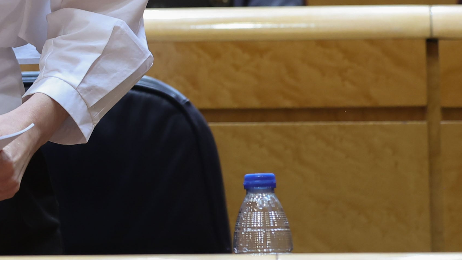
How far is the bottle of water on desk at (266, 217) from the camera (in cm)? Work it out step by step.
Endpoints: (263, 172), (263, 253)
Real span: about 9.8 cm
Span in pixels = 253 - 172 = 81 px
Focal length: about 2560 px
Depth = focal length * real span / span in pixels = 2560 * 9.8 / 81 = 309.7 cm
